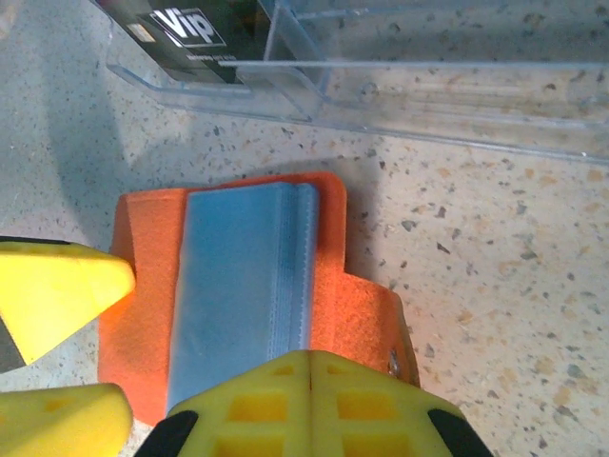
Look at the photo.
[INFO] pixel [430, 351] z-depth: 103 millimetres
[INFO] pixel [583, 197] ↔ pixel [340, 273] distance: 63 millimetres
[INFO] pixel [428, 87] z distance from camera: 110 millimetres
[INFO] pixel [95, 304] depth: 173 millimetres
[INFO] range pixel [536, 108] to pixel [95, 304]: 188 millimetres
